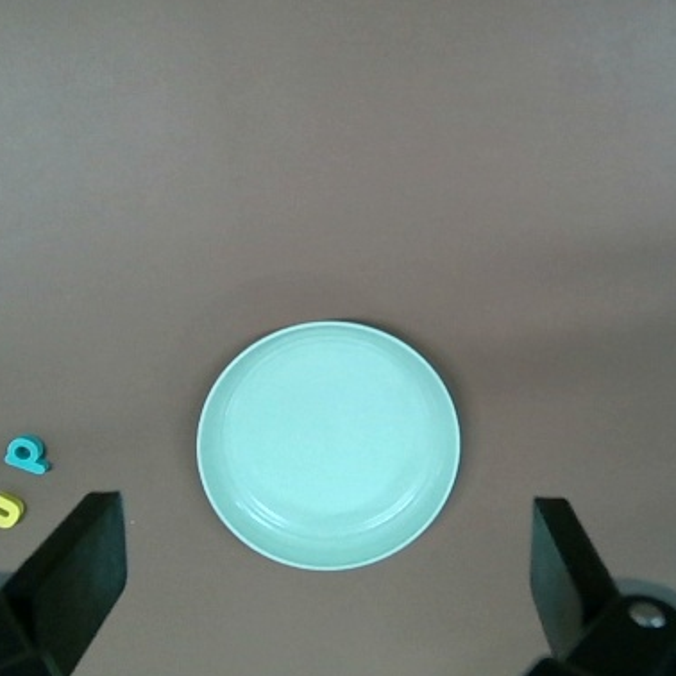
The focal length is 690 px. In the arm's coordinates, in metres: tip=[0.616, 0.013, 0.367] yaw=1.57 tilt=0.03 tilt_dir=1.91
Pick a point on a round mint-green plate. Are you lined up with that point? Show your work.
Round mint-green plate: pixel (329, 426)
Spot straight below the gripper: (348, 287)
Gap right in the picture ≈ -0.017 m
Gap up in the picture ≈ -0.109 m
Picture right, in the arm's axes = (cos(yaw), sin(yaw)) = (cos(1.57), sin(1.57)) = (0.001, 1.000)
Picture up, in the arm's axes = (-sin(yaw), cos(yaw)) = (-1.000, 0.001)
Move = gap right × picture right + gap up × picture up = -0.017 × (0.001, 1.000) + (-0.109) × (-1.000, 0.001) = (0.109, -0.017) m
Goal = tip + move = (0.616, 0.013) + (0.109, -0.017) = (0.725, -0.004) m
Length of the move = √(0.109² + (-0.017)²) = 0.110 m
Lined up (within 0.02 m)? 0.110 ≥ 0.02, so no
